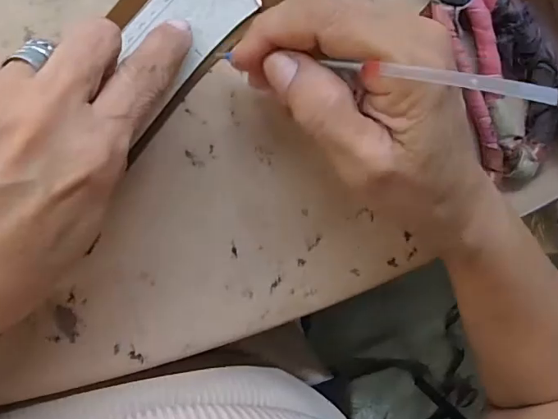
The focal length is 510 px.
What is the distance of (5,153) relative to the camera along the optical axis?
121 mm

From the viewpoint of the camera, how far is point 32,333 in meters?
0.19

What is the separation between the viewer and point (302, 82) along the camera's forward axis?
0.503 feet

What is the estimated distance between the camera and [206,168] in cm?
20.4

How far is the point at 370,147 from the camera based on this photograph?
153mm

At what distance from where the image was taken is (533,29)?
22.3 cm

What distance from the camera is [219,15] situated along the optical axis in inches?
7.47

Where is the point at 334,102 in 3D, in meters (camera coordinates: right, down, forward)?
(0.017, -0.032, 0.149)

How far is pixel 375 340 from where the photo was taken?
1.18m

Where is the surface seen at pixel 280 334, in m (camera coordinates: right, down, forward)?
(0.003, 0.089, 0.354)

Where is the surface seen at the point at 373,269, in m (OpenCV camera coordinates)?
(0.046, 0.029, 0.242)

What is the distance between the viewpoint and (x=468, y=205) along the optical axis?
179 millimetres
